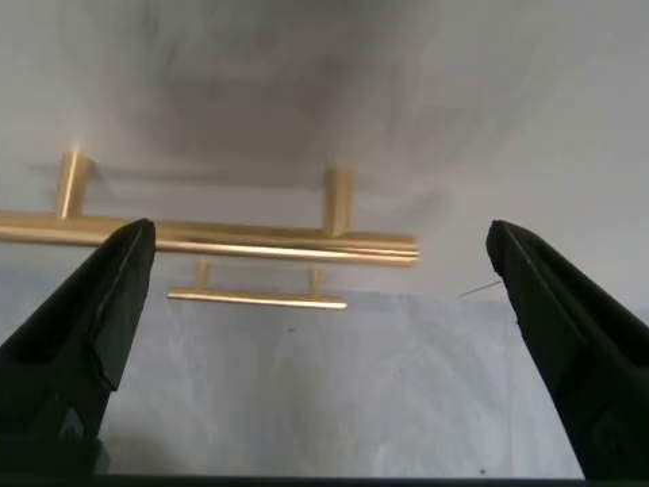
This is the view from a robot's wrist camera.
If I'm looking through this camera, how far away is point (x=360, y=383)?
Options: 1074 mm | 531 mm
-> 531 mm
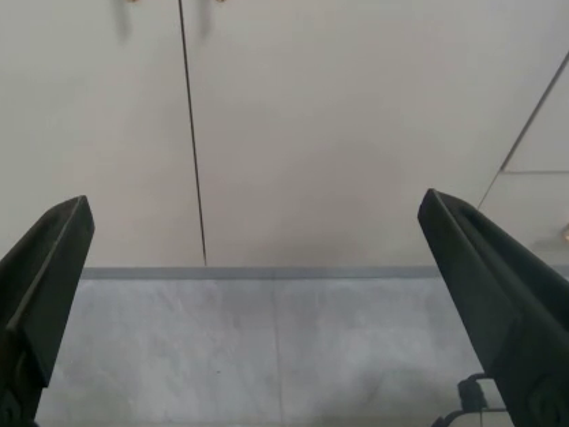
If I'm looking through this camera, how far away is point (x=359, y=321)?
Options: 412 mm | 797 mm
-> 797 mm
